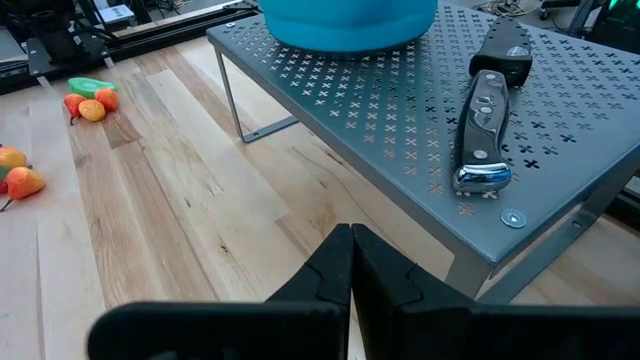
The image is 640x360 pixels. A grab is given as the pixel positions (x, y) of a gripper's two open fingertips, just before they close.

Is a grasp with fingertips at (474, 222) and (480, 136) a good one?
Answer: No

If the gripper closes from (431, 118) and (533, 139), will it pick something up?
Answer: Yes

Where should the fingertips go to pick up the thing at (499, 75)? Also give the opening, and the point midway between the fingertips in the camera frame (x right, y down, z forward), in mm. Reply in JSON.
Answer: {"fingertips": [[435, 122], [529, 135]], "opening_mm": 46, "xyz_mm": [84, -28, 170]}

